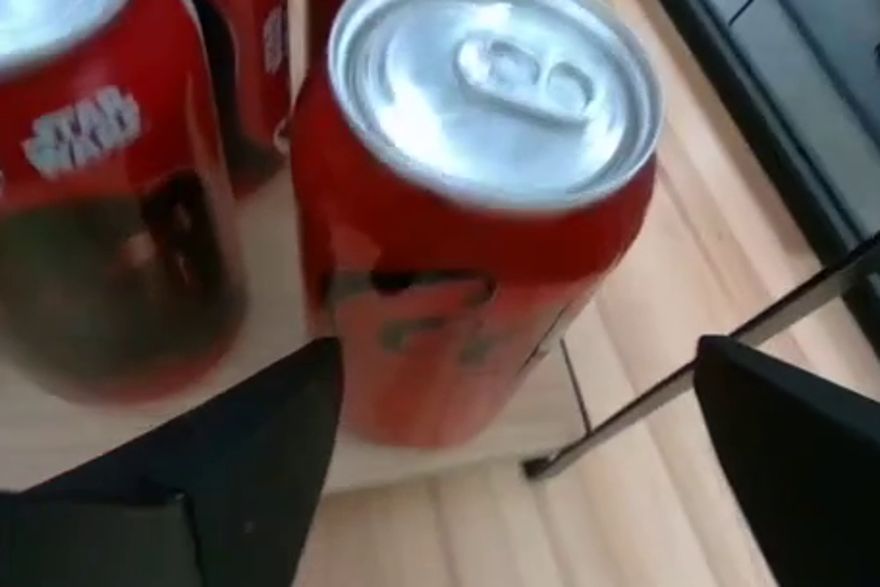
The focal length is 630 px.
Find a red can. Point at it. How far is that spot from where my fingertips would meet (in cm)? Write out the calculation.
Where the fingertips would meet: pixel (531, 356), depth: about 10.9 cm
Red can: pixel (485, 190), depth: about 9.2 cm
Ahead = object depth - fingertip depth = 9.2 - 10.9 = -1.7 cm
Right of the fingertips: about -0.8 cm
Down from the fingertips: about -2.7 cm
Straight-line distance = sqrt(ahead^2 + right^2 + down^2) = sqrt((-1.7)^2 + (-0.8)^2 + (-2.7)^2) = 3.3 cm
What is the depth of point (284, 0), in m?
0.177
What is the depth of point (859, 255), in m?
0.103
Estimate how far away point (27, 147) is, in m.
0.090
